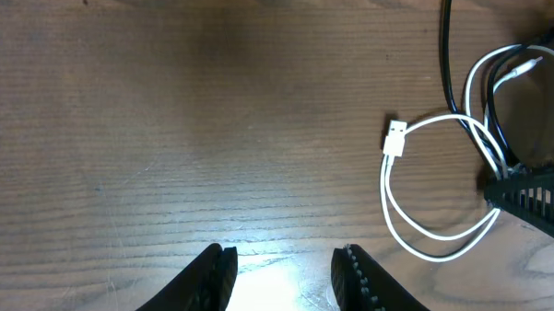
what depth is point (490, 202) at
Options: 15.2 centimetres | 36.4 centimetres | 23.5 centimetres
23.5 centimetres
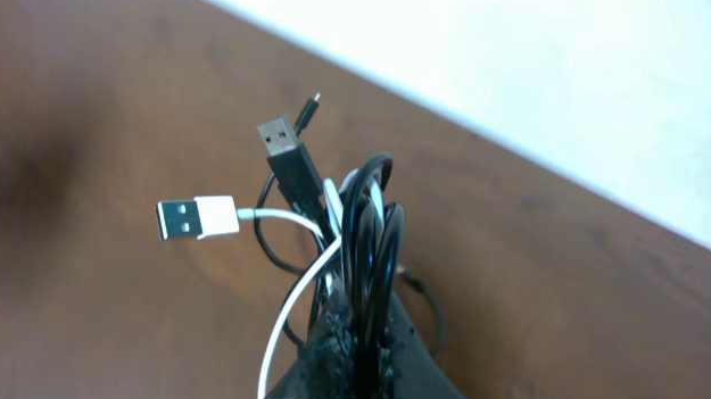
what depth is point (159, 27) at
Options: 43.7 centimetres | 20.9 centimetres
43.7 centimetres
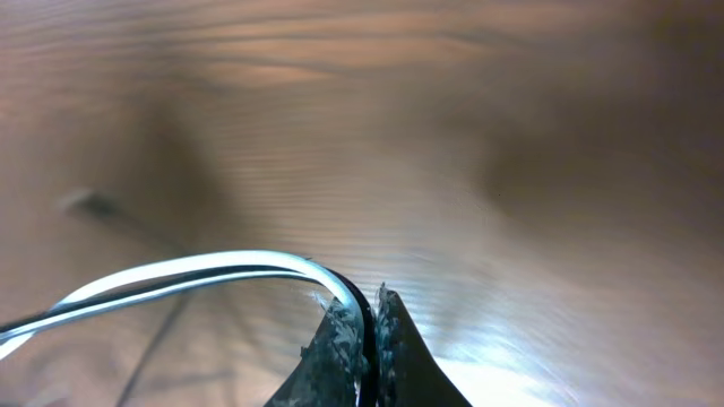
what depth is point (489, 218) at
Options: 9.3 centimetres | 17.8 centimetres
17.8 centimetres
